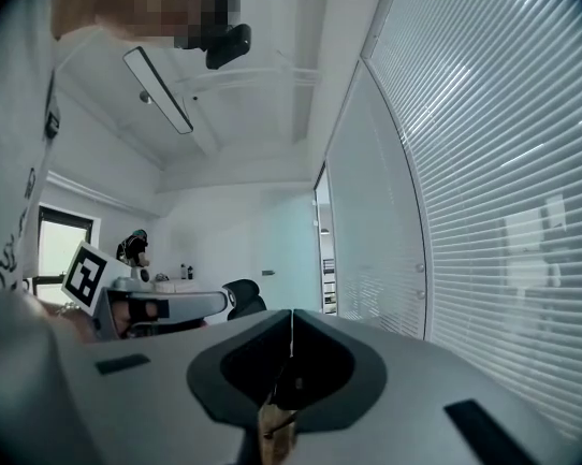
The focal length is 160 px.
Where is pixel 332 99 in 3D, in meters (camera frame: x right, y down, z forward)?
(0.367, -1.220, 1.203)

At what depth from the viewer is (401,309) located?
1.952ft

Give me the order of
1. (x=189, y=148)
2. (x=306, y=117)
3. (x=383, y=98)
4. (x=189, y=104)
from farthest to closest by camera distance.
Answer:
(x=189, y=148) → (x=306, y=117) → (x=189, y=104) → (x=383, y=98)

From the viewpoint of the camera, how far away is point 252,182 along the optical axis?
2.743 m

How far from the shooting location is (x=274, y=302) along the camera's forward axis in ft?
7.843

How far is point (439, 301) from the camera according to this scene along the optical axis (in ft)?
1.292

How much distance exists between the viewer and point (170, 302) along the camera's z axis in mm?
136

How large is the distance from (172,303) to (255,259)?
2435mm

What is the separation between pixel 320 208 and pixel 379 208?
2022 mm

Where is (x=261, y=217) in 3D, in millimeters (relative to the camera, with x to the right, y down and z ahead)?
(-485, -247, 2624)

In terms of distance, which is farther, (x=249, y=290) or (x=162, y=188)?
(x=162, y=188)

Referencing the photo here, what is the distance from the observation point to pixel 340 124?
1.201 metres

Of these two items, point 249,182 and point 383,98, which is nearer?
point 383,98

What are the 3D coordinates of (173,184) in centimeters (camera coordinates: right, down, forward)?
(-232.5, -94.7, 274.7)

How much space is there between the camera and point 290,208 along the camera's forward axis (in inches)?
104.32

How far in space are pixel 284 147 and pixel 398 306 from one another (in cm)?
306.4

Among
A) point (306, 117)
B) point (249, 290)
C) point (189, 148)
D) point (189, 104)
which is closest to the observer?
point (249, 290)

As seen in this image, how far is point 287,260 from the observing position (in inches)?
98.55

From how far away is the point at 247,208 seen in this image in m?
2.652

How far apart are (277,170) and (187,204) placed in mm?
1764

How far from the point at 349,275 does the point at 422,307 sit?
76.4 cm

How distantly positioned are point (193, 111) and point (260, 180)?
5.055ft

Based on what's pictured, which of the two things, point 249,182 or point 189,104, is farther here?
point 249,182
